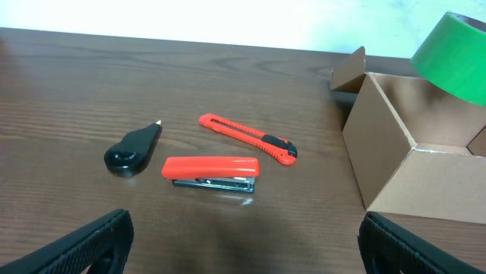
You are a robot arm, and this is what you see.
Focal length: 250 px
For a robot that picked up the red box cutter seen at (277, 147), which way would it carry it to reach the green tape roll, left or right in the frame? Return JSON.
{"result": "right"}

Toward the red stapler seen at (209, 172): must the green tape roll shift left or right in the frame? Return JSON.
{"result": "left"}

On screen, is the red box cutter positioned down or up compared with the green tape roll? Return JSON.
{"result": "down"}

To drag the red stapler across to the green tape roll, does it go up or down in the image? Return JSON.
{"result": "up"}

